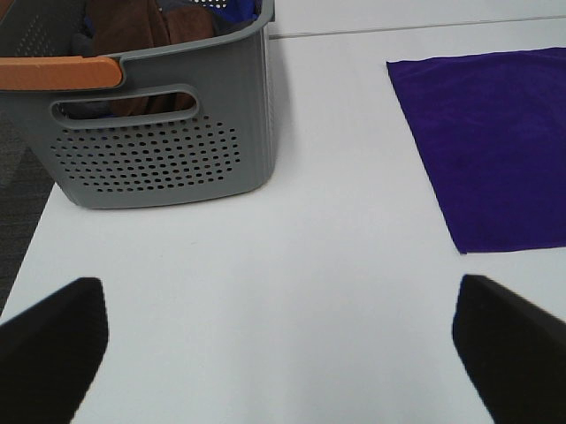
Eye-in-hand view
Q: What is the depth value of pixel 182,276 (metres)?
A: 0.425 metres.
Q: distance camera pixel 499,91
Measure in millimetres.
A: 577 millimetres.
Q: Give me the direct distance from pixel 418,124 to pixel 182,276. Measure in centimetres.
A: 33.9 centimetres.
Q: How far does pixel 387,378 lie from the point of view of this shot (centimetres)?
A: 34.9 centimetres.
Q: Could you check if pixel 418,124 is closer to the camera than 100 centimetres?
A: Yep.
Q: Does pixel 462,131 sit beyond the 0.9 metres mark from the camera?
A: Nope.
